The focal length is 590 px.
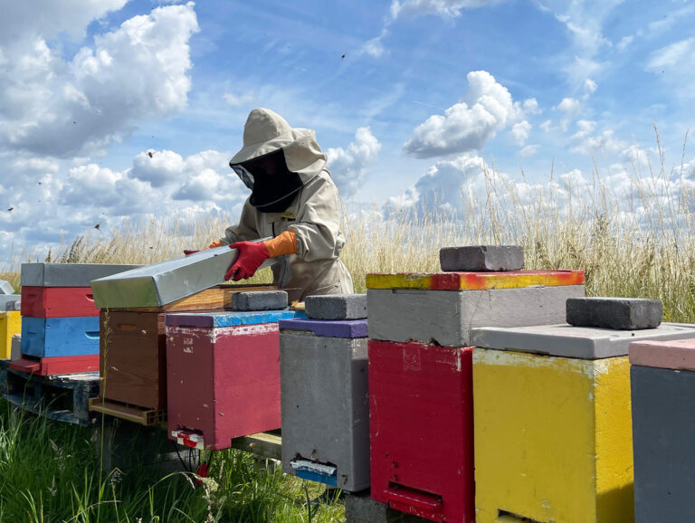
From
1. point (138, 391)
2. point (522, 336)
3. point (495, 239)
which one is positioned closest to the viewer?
point (522, 336)

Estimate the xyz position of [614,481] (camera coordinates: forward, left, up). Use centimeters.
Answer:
(119, -54, -45)

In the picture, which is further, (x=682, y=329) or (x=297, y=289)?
(x=297, y=289)

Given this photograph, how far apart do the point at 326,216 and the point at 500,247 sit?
1.56 metres

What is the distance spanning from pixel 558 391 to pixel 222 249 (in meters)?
1.84

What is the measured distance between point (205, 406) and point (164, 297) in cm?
48

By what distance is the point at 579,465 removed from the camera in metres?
1.17

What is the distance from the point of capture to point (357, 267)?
6906 millimetres

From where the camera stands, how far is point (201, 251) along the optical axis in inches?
120

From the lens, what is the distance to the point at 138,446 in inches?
112

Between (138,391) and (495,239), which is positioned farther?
(495,239)

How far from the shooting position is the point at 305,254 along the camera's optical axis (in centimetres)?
293

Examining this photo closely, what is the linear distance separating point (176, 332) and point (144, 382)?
34cm

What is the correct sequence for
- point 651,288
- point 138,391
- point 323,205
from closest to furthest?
point 138,391 → point 323,205 → point 651,288

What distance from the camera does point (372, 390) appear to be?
1.57 metres

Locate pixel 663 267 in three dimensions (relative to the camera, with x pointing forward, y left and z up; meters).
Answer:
(4.12, -2.22, -0.04)

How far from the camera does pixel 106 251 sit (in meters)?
9.90

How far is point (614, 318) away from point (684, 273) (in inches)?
119

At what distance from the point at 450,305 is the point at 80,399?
2127 millimetres

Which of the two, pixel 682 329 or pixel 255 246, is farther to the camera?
pixel 255 246

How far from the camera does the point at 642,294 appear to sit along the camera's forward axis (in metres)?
4.07

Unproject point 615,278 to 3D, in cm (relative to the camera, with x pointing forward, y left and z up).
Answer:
(434, -198, -12)

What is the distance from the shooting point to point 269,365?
2240 mm
